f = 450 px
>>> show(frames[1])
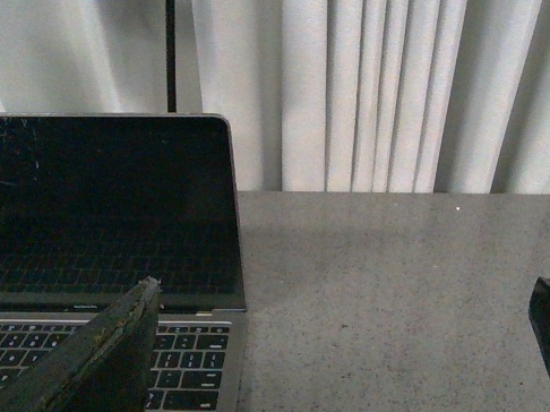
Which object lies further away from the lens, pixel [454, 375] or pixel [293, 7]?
Pixel [293, 7].
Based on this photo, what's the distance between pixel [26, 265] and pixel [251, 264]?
About 215 millimeters.
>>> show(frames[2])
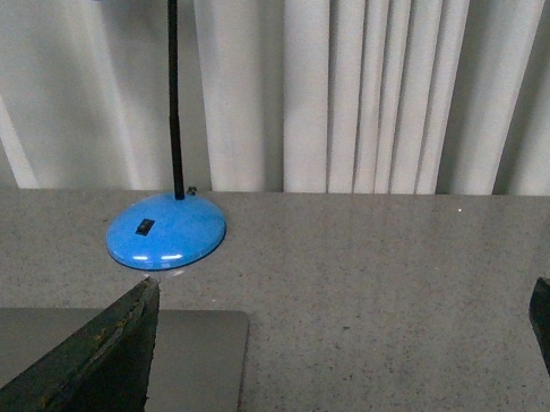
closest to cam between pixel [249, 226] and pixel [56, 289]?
Pixel [56, 289].
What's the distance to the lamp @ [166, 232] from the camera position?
About 516 millimeters.
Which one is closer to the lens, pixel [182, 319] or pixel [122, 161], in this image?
Pixel [182, 319].
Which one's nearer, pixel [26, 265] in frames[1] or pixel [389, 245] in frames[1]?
Pixel [26, 265] in frames[1].
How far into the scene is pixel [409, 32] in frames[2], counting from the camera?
About 494 millimeters.
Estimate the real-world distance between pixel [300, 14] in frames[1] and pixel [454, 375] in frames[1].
About 391 millimeters.
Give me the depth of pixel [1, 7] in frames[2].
About 516 millimeters.
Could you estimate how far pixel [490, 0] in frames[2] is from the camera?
About 495 millimeters.
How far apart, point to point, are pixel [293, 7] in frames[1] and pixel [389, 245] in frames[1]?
About 290 millimeters.
